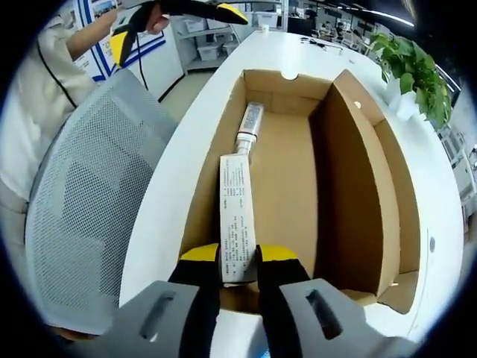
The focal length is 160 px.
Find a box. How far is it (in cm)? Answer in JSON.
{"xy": [209, 52], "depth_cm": 178.0}
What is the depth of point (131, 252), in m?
0.166
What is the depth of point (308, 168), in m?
0.213
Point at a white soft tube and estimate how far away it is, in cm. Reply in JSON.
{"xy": [247, 136], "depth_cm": 21.3}
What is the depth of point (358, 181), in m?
0.129
